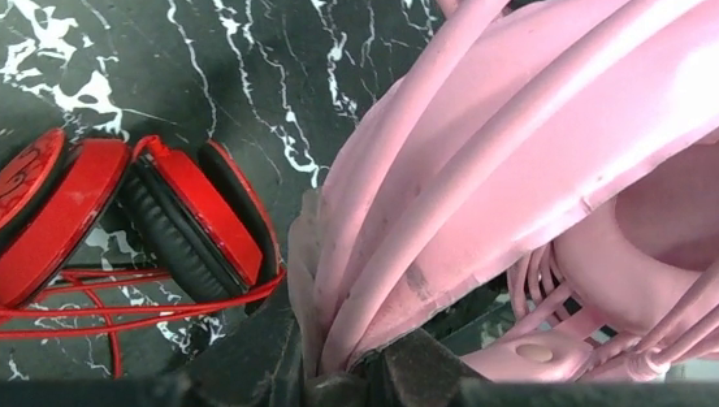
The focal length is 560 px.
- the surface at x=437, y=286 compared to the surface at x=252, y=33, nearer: surface at x=437, y=286
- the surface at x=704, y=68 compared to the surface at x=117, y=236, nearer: surface at x=704, y=68
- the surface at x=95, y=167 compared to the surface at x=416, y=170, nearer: surface at x=416, y=170
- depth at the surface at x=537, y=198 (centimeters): 9.1
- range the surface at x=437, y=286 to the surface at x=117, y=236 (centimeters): 26.2
